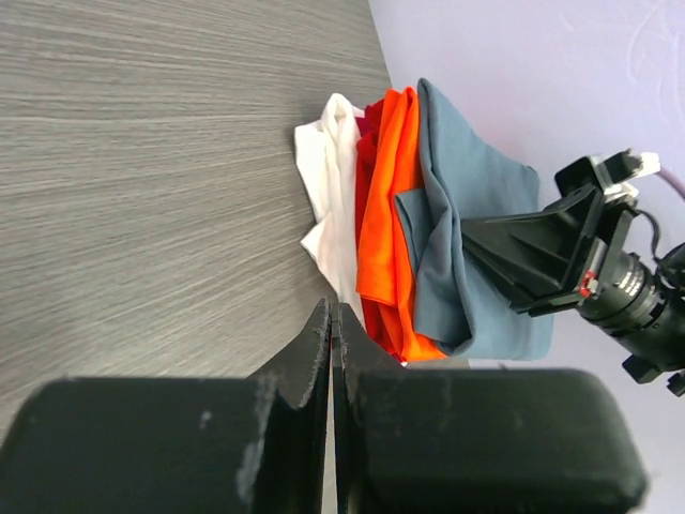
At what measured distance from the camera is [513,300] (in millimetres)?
323

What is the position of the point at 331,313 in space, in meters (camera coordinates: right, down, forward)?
(-0.004, 0.017, 0.132)

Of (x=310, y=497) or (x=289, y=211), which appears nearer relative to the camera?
(x=310, y=497)

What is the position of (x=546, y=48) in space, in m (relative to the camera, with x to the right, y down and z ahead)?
(0.222, -0.231, 0.455)

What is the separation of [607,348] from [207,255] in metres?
0.484

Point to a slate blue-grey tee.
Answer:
(471, 214)

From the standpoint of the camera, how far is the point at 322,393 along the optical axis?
0.077 metres

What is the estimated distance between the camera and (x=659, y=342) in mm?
308

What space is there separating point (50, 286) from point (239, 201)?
123 mm

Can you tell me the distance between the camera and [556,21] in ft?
1.457

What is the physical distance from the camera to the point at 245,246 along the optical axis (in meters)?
0.277

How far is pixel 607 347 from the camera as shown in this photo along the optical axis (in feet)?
1.645

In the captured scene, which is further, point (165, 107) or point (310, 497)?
point (165, 107)

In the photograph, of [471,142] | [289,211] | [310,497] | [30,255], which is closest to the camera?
[310,497]

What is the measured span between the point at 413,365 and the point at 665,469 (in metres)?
0.362

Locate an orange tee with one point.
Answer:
(387,214)

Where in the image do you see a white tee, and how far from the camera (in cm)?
(334, 182), 33.0 cm

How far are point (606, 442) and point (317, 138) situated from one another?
32.0 centimetres

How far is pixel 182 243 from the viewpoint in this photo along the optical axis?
23.9 centimetres

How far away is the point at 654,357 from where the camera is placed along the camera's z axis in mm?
317
